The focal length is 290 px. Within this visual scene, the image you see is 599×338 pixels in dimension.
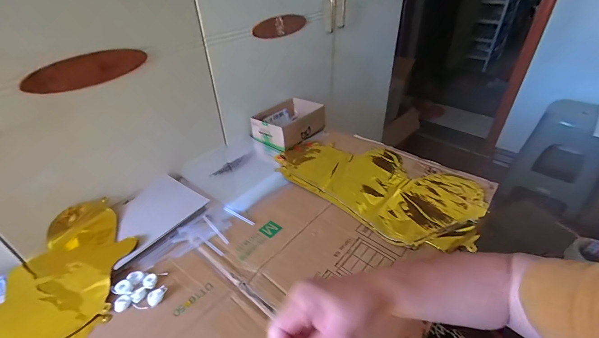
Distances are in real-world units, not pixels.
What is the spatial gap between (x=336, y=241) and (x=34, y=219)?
563 millimetres

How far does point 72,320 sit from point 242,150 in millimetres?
526

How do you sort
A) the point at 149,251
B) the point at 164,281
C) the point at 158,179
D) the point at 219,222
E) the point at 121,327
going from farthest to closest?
1. the point at 158,179
2. the point at 219,222
3. the point at 149,251
4. the point at 164,281
5. the point at 121,327

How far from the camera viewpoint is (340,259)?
48.6 cm

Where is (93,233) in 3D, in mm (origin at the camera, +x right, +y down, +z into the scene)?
(-387, 121, 538)

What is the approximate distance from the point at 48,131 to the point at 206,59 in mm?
345

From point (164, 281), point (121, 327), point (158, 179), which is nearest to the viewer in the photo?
point (121, 327)

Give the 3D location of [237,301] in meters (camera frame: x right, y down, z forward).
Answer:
(-0.093, 0.199, 0.431)

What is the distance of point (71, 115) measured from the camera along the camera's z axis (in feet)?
1.93

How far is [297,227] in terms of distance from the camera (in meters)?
0.54

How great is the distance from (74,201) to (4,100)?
0.704 ft

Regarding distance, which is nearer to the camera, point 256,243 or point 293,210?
point 256,243

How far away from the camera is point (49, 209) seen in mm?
556

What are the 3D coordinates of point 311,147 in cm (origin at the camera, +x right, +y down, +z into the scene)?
(3.2, -6.0, 78.5)

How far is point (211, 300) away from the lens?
1.420 ft

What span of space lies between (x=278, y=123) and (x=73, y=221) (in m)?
0.55

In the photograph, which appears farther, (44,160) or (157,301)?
(44,160)

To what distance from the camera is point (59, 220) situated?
1.770 ft

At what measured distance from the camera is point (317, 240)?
20.33 inches

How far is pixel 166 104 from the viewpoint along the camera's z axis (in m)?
0.68

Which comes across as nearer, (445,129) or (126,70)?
(126,70)

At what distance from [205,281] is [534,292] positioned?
434 mm

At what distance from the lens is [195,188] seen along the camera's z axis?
0.64 metres
